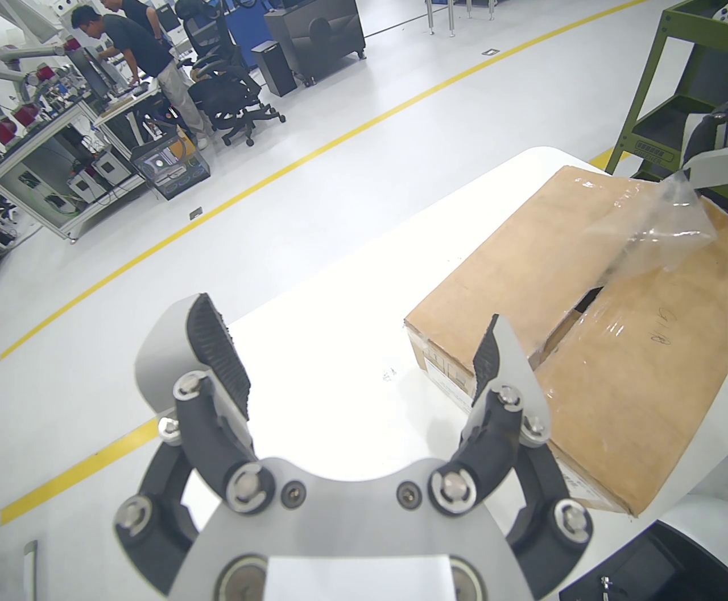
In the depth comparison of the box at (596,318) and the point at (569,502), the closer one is the point at (569,502).
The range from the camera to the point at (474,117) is 1.814 m.
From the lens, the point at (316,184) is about 1.924 m away.
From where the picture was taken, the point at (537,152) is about 0.600 m away.
